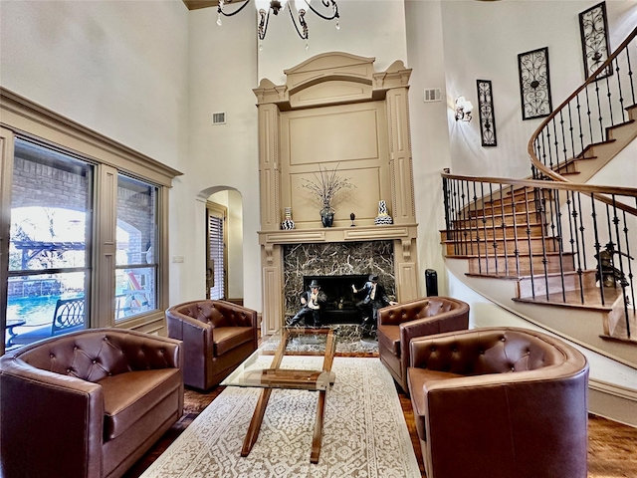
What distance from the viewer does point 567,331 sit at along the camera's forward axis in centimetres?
246

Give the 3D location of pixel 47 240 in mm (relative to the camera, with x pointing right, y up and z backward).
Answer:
(-2787, -15, -3064)

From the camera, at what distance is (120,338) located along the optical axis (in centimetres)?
232

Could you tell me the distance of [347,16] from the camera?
516 cm

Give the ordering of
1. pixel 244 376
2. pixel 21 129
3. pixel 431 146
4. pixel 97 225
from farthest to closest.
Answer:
1. pixel 431 146
2. pixel 97 225
3. pixel 21 129
4. pixel 244 376

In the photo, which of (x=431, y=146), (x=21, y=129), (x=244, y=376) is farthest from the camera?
(x=431, y=146)

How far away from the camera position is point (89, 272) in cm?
352

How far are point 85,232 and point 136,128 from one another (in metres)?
1.67

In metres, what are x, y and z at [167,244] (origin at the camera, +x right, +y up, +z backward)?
(-2.47, -0.09, -4.89)

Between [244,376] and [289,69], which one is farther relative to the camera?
[289,69]

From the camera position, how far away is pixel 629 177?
357cm

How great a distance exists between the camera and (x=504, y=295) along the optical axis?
3.00 metres

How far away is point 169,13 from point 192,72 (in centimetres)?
90

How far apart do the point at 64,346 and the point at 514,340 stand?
3009 millimetres

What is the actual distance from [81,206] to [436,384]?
406 centimetres

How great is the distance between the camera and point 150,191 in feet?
15.6

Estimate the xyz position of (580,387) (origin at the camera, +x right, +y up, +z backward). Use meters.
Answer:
(1.20, -0.68, -1.36)

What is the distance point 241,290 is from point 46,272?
478 cm

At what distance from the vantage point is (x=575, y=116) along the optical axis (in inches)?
192

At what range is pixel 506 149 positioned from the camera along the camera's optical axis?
5375 mm

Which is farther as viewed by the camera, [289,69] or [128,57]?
[289,69]

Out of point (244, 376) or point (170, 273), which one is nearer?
point (244, 376)

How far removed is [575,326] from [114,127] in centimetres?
534
